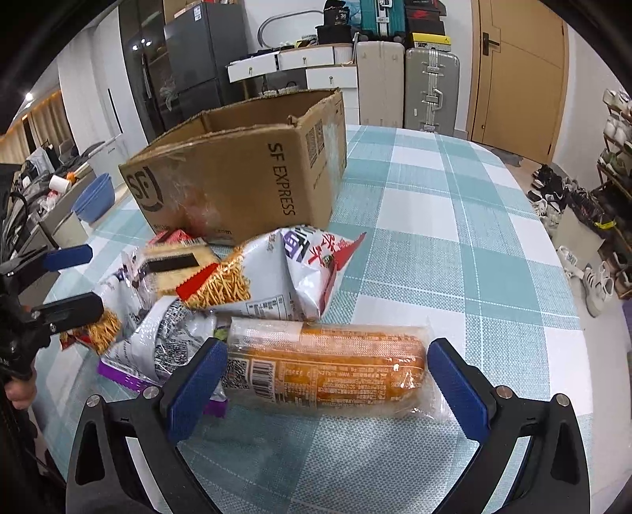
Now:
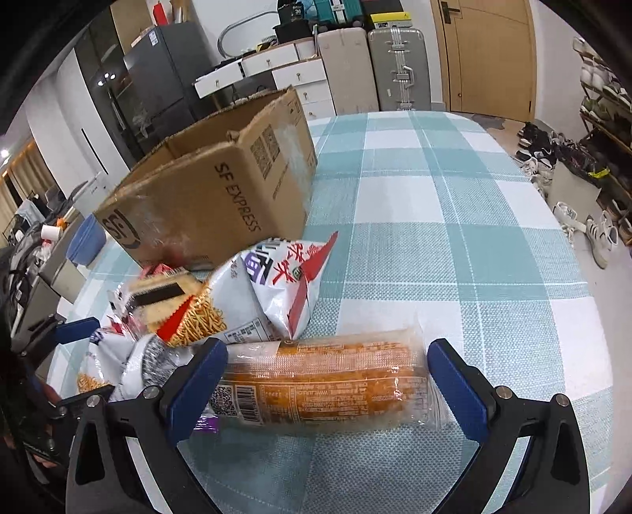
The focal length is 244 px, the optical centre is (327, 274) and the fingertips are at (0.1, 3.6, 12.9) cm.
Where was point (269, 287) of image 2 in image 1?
[305, 266]
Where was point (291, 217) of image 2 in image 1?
[322, 210]
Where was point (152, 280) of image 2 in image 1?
[168, 247]
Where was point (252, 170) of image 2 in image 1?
[303, 156]
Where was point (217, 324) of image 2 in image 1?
[241, 292]
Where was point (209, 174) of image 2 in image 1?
[259, 151]
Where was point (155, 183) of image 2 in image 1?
[199, 148]
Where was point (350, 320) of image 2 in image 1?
[365, 315]
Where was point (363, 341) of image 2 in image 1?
[385, 331]
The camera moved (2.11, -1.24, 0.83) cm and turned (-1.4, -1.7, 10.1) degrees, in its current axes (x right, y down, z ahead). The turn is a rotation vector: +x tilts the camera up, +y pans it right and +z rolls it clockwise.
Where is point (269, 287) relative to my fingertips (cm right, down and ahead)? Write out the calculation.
In image 1: (305, 266)
Lens distortion: small
Corrected for the turn = (305, 266) rotated by (1.4, 1.7, -10.1) degrees = (311, 263)
Shift in x = 311 − 269 = 42 px
Pixels from centre = 311 − 327 = -16 px
Depth = (focal length × move right − pixels from centre × move ahead) / shift = (244 × 2.11 − (-16) × 0.83) / 42 = (514.84 − (-13.28)) / 42 = 528.12 / 42 = 12.6 cm
Right of the camera = (x − centre x) × depth / focal length = (269 − 327) × 12.6 / 244 = -3.0 cm
Down from the camera = (y − centre y) × depth / focal length = (287 − 274) × 12.6 / 244 = 0.7 cm
From the fingertips = (right, down, depth) − fingertips = (-3.0, 0.7, 12.6) − (0.1, 3.6, 12.9) = (-3.1, -2.9, -0.3) cm
Is that point where the fingertips would close? no
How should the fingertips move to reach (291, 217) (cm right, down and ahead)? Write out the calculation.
In image 1: (322, 210)
Lens distortion: small
Corrected for the turn = (322, 210) rotated by (1.4, 1.7, -10.1) degrees = (317, 205)
Shift in x = 317 − 291 = 26 px
Pixels from centre = 317 − 327 = -10 px
Depth = (focal length × move right − pixels from centre × move ahead) / shift = (244 × 2.11 − (-10) × 0.83) / 26 = (514.84 − (-8.3)) / 26 = 523.14 / 26 = 20.1 cm
Right of the camera ≈ -3.0 cm
Down from the camera ≈ -4.9 cm
From the fingertips = (right, down, depth) − fingertips = (-3.0, -4.9, 20.1) − (0.1, 3.6, 12.9) = (-3.1, -8.5, 7.2) cm
Is that point where the fingertips would close? no
